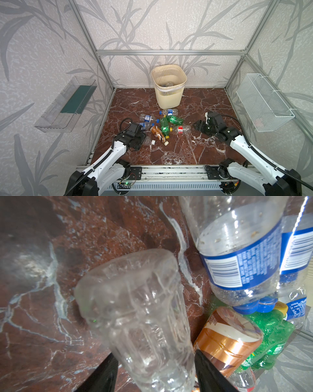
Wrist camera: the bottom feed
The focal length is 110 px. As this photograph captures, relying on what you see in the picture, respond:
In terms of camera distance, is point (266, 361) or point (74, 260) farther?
point (266, 361)

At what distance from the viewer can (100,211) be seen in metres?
0.078

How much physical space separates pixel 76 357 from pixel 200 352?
0.118m

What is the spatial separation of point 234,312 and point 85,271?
0.582ft

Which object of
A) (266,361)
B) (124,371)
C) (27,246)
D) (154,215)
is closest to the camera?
(27,246)

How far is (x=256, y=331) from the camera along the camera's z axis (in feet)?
0.423

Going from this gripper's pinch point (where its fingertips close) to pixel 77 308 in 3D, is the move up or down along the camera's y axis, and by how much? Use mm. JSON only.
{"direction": "up", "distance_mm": 39}

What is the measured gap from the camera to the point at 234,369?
138mm

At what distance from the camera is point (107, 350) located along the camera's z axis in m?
0.121

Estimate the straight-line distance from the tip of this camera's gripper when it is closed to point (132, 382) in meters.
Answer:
0.100

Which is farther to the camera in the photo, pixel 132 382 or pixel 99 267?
pixel 132 382

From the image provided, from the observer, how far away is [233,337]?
0.126 metres

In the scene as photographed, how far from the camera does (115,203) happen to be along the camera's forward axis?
0.079 metres

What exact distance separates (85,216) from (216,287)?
126mm

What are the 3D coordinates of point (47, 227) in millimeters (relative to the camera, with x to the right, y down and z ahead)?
(-69, -40, 70)

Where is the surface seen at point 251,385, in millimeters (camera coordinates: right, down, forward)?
(196, 176, 225)

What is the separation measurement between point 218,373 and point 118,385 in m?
0.140

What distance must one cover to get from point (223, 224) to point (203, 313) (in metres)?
0.132

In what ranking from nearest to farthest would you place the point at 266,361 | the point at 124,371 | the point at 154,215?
the point at 154,215 → the point at 124,371 → the point at 266,361

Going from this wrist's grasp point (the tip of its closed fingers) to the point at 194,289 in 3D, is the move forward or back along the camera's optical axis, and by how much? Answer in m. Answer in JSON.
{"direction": "forward", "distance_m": 0.050}

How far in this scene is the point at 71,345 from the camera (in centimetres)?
10.3

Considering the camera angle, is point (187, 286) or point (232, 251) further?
point (187, 286)

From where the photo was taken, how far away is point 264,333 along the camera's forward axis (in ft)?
0.557

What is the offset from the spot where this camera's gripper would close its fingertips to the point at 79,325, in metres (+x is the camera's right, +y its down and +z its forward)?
(-0.069, -0.024, 0.005)

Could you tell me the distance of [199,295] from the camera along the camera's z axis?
152 millimetres

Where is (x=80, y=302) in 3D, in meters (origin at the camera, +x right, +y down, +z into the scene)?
(-0.062, 0.007, 0.090)
